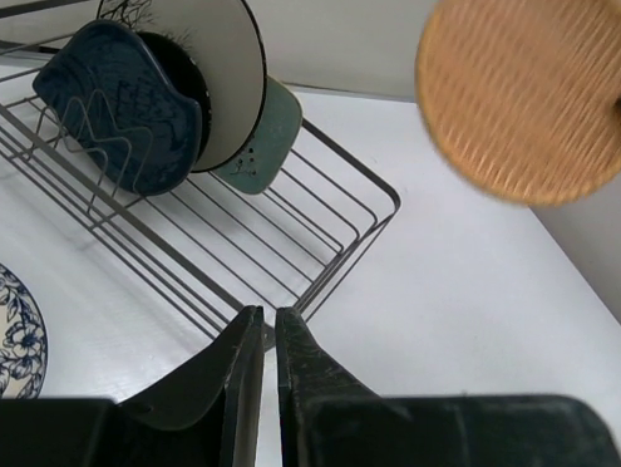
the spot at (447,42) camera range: 36.5 centimetres.
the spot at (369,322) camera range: 55.5 centimetres.
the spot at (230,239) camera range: 53.6 centimetres.
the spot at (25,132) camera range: 43.8 centimetres.
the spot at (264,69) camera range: 45.3 centimetres.
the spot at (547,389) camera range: 61.3 centimetres.
